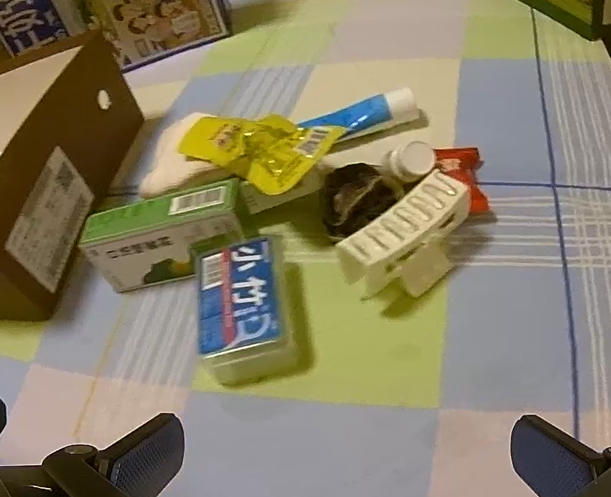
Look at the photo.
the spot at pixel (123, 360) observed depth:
33.1cm.
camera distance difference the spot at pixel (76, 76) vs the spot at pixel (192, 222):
7.9cm.
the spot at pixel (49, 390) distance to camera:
32.8cm.
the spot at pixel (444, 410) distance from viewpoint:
25.8cm.
